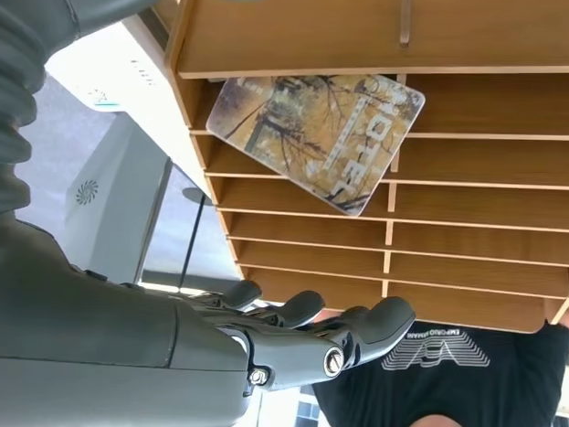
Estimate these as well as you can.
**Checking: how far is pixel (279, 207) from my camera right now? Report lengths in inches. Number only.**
8.5

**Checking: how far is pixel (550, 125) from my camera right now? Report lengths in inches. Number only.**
5.8

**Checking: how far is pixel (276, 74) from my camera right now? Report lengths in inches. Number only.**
6.3

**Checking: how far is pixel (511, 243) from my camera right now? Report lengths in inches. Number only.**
8.2

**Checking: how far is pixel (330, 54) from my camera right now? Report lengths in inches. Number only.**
6.1

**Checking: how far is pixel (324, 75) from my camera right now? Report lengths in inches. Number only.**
6.4

